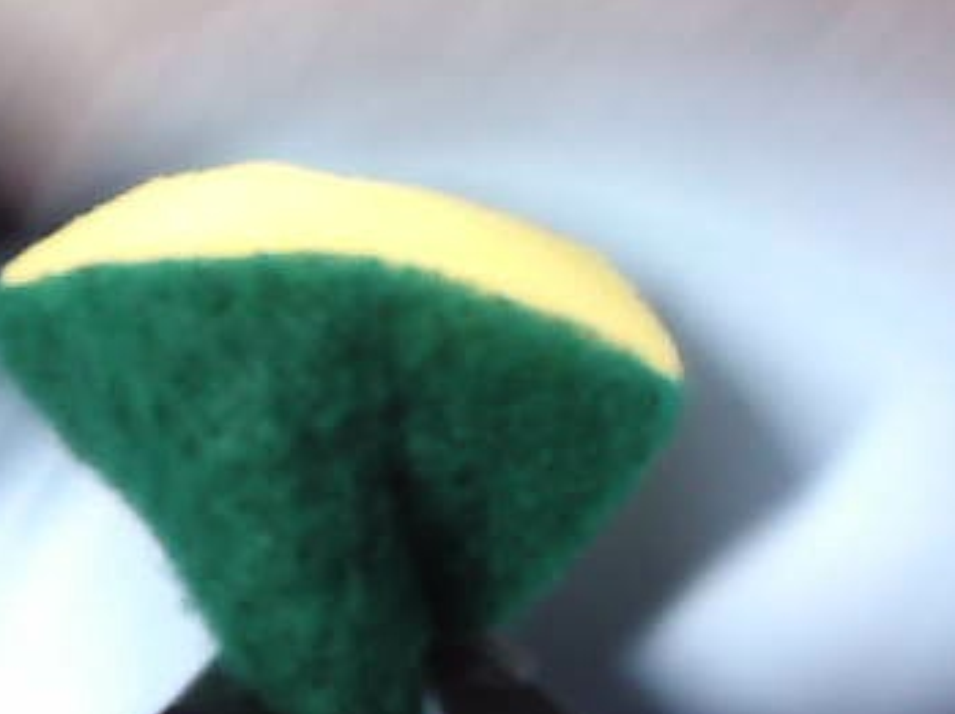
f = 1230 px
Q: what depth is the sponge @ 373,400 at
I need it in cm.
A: 9.6 cm
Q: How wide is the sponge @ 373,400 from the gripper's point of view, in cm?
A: 5.1 cm
